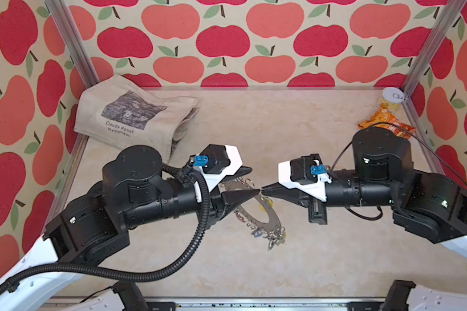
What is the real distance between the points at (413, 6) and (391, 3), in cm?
7.0
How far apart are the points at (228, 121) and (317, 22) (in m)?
0.449
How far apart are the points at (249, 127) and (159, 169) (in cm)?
74.5
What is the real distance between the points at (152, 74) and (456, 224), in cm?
106.8
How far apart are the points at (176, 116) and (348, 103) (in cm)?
62.4
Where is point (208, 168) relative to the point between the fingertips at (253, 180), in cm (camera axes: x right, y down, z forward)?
-6.5, -3.7, -11.5
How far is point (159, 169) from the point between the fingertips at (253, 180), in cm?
18.6
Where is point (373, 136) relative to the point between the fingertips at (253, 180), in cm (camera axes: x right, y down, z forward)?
15.9, -7.7, -9.1
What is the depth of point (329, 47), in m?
1.149
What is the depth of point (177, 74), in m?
1.234
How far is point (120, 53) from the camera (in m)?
1.164
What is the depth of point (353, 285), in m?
0.804
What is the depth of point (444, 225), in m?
0.413
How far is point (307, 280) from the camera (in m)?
0.808
